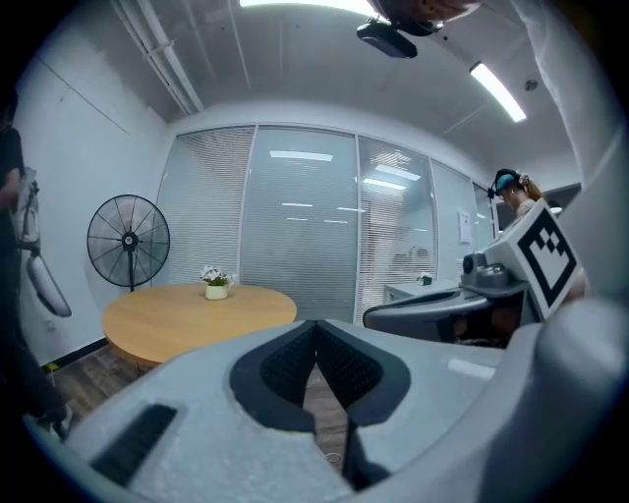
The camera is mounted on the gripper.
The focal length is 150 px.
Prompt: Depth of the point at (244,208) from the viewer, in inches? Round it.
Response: 49 inches

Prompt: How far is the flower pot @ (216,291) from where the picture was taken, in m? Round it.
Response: 0.72 metres

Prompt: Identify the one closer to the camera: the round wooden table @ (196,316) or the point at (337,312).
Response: the round wooden table @ (196,316)

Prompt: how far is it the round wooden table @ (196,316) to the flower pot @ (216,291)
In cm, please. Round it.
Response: 25 centimetres

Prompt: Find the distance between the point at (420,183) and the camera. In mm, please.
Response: 1538 millimetres

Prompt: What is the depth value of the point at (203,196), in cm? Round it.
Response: 119 centimetres

